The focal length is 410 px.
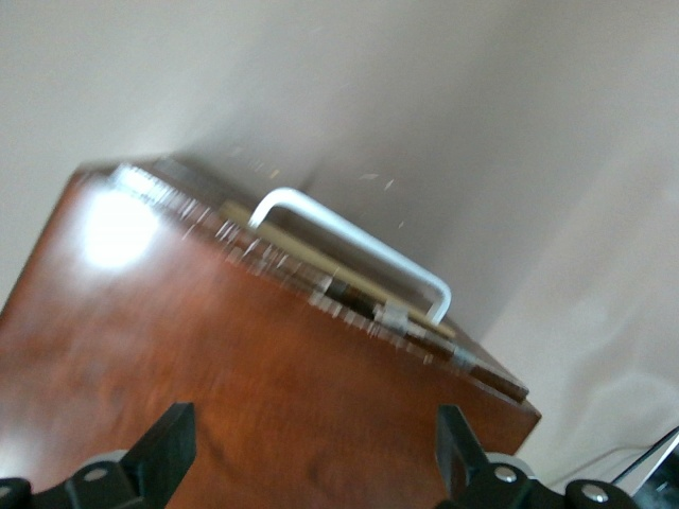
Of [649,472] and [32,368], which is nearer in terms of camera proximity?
[32,368]

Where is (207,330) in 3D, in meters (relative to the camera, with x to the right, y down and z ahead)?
(-0.079, 0.042, 0.241)

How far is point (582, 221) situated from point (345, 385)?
39.9cm

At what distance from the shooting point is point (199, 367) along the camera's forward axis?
0.807ft

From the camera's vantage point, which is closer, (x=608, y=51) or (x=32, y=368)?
(x=32, y=368)

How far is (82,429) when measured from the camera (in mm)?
243

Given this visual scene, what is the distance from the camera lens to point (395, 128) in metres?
0.437

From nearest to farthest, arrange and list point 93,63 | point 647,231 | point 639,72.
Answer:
point 93,63
point 639,72
point 647,231

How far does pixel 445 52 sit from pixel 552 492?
425 millimetres

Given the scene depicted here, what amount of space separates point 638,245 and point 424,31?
1.259 ft

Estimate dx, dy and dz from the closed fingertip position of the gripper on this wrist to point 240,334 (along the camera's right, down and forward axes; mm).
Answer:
(-51, -17, 81)

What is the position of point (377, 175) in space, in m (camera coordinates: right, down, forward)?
(0.037, -0.091, 0.447)

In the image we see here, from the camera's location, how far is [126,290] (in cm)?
22.7

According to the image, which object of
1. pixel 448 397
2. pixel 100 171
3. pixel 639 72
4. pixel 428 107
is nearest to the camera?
pixel 100 171

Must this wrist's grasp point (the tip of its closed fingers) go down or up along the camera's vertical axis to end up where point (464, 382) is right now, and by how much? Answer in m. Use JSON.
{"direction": "down", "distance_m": 0.023}

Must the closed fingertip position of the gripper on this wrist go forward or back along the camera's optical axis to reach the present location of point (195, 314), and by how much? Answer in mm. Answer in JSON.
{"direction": "forward", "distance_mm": 73}

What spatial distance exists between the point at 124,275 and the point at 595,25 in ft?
1.714

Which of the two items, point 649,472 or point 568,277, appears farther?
point 649,472

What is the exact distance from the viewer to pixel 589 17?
1.443 feet

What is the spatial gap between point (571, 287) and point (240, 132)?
0.445 meters

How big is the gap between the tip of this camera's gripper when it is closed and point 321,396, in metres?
0.106

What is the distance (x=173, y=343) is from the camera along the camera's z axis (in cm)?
23.9

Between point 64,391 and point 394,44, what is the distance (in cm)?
40.5

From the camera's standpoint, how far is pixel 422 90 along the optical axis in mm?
431

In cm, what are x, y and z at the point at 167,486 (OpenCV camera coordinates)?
(-5.5, 7.1, 12.7)

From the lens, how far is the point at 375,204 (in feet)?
1.491

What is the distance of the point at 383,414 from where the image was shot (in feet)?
0.916
